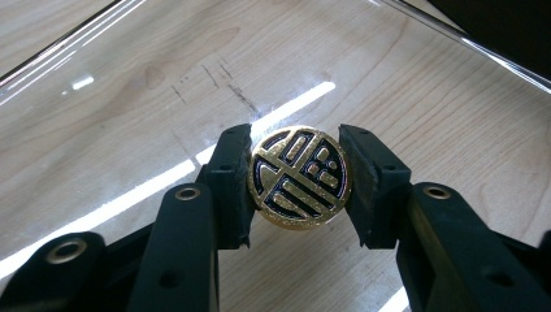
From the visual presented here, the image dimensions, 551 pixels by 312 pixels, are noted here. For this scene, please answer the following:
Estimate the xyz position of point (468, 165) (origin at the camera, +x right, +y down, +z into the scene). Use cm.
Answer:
(9.8, 0.5, 14.1)

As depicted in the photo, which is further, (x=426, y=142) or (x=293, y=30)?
(x=293, y=30)

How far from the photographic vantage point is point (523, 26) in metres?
0.145

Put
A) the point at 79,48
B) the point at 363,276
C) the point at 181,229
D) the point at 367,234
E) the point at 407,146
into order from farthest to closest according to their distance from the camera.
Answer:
the point at 79,48, the point at 407,146, the point at 363,276, the point at 367,234, the point at 181,229

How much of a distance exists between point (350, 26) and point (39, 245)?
20.0 centimetres

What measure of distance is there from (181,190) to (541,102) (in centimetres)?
19.2

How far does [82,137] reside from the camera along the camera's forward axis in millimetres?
146

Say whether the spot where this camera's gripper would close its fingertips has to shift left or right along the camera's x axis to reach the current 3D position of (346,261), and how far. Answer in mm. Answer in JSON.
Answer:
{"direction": "right", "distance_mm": 22}

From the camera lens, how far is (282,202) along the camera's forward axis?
90mm

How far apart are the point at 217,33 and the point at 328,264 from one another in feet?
0.470

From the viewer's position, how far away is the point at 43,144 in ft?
0.473

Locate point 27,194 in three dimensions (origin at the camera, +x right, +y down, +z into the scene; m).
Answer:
(-0.119, 0.019, 0.135)

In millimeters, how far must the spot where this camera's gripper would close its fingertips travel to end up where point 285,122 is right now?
44

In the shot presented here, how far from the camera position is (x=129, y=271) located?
0.064 meters

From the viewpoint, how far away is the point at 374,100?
154mm

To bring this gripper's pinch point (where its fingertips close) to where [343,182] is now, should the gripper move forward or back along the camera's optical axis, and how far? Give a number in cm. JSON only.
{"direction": "back", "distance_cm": 2.0}

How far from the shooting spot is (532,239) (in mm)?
128

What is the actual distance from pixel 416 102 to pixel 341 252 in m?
0.092

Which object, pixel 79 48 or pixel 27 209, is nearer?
pixel 27 209

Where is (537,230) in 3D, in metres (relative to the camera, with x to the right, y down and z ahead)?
(0.122, 0.035, 0.130)

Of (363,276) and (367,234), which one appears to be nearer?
(367,234)

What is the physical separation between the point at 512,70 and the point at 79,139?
0.792 feet

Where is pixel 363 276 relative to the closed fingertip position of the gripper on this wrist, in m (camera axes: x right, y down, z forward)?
(0.028, 0.046, 0.011)

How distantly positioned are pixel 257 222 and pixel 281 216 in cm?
4.5

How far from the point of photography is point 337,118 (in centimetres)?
15.0

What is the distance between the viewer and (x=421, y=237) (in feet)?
0.217

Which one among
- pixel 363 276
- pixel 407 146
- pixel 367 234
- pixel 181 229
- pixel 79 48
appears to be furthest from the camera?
pixel 79 48
